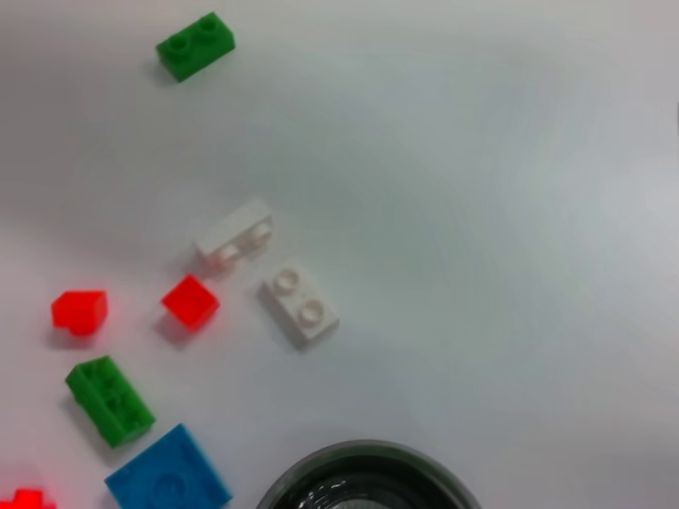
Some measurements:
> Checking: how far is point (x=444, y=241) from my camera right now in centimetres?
26.6
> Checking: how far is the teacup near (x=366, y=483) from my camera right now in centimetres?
21.9
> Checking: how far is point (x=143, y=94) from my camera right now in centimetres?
28.6
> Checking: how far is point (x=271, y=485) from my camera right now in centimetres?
23.4
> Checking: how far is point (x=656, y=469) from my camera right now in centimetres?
23.8
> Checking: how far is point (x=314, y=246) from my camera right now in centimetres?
26.5
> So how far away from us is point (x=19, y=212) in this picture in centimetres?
26.7
